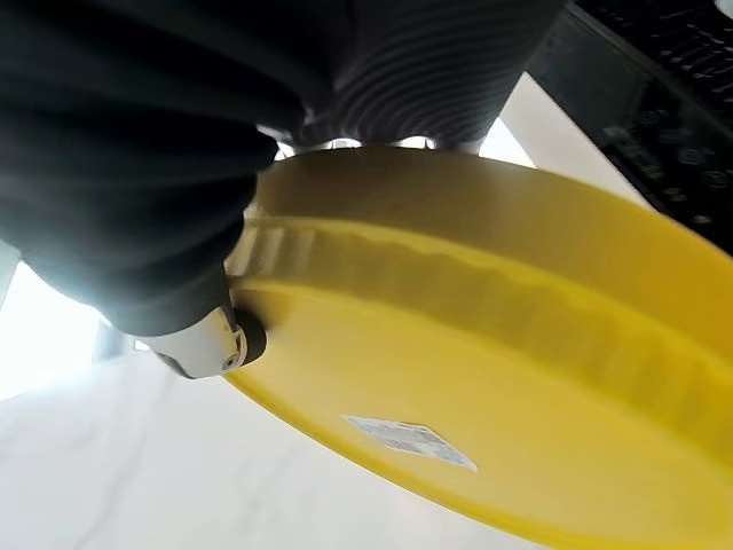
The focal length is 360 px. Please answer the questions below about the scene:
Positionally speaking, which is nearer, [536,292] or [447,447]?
[536,292]

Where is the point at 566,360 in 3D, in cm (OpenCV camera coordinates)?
(3.7, 1.1, 6.1)

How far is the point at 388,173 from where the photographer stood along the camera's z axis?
74mm

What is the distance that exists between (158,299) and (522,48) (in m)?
0.081

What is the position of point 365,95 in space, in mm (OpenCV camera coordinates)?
(3, -39, 71)

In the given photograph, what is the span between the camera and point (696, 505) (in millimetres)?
104

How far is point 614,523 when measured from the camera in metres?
0.151

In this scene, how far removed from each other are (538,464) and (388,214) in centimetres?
12.5

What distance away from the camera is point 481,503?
200 mm

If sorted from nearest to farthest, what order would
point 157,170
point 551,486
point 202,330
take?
point 157,170, point 202,330, point 551,486

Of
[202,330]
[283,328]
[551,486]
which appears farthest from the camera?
[551,486]

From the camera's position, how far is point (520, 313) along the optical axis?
2.46 inches

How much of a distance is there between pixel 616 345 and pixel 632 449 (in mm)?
65

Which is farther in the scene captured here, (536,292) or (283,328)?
(283,328)

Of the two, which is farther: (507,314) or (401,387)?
(401,387)

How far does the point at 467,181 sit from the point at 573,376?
40mm

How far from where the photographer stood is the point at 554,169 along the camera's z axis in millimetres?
275

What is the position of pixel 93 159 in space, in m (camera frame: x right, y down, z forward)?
(-0.032, -0.017, 0.046)

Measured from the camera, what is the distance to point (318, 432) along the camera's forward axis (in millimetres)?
216

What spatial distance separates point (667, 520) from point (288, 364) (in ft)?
0.483

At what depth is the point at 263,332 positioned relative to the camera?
0.418ft

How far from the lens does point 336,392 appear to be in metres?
0.160

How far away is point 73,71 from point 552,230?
0.073m
